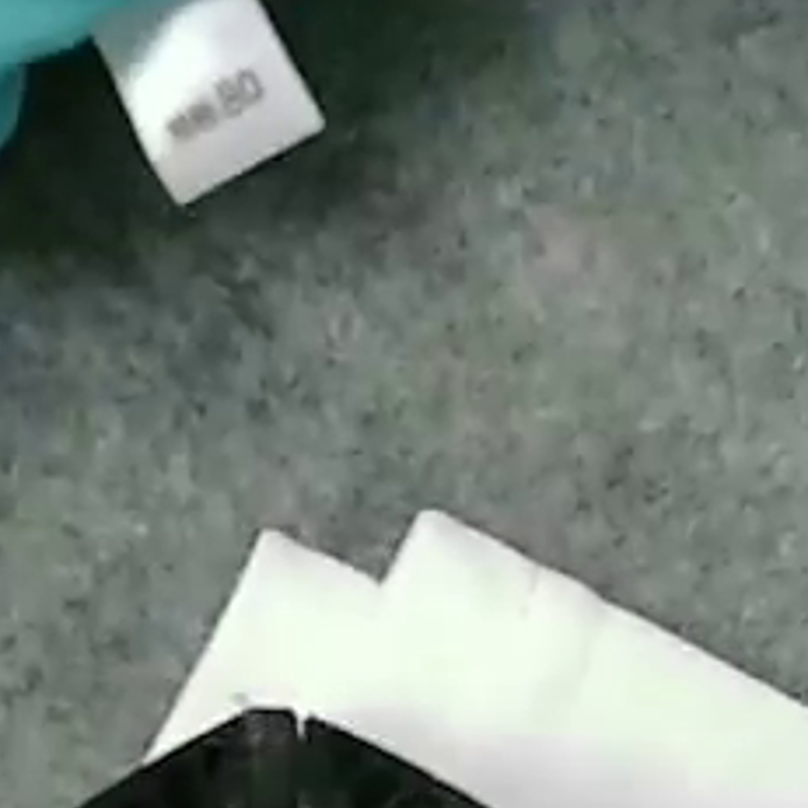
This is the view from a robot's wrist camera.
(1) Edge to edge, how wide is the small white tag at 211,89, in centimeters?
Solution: Roughly 1.4 centimeters.
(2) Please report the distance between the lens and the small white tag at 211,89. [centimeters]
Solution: Roughly 12.6 centimeters.
